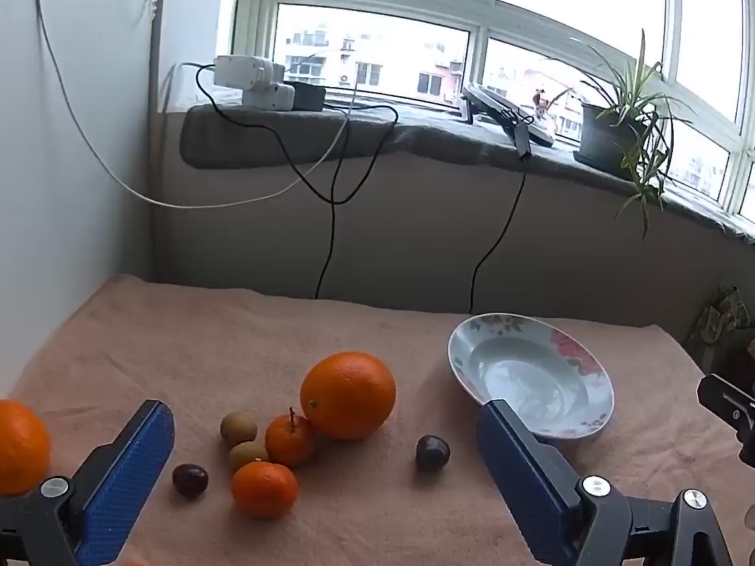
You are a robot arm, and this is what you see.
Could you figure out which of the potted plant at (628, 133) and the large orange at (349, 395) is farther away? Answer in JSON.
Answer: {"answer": "potted plant"}
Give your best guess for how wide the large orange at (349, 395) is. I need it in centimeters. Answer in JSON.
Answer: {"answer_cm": 6.9}
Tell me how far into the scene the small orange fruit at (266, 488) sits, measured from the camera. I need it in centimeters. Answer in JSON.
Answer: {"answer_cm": 21.3}
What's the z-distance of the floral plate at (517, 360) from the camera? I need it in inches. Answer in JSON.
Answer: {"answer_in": 14.9}
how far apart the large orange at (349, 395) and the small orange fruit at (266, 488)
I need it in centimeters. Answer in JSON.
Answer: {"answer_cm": 8.5}
